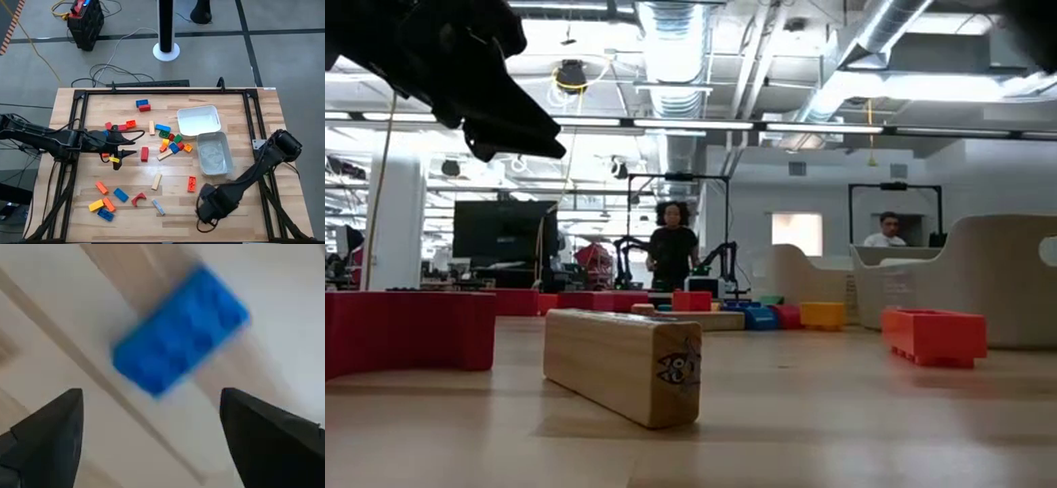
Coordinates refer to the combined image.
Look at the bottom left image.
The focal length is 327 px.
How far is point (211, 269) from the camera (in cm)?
15.9
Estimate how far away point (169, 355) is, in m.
0.17
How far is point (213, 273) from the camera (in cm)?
15.8
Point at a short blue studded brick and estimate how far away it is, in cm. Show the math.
Location: (180, 341)
Edge pixels: (133, 382), (227, 288)
Size in pixels = √((227 − 133)² + (382 − 288)²) = 133 px
Physical size ≈ 6.7 cm
Depth = focal length × physical size ÷ size in pixels = 327 × 6.7 ÷ 133 = 16.5 cm
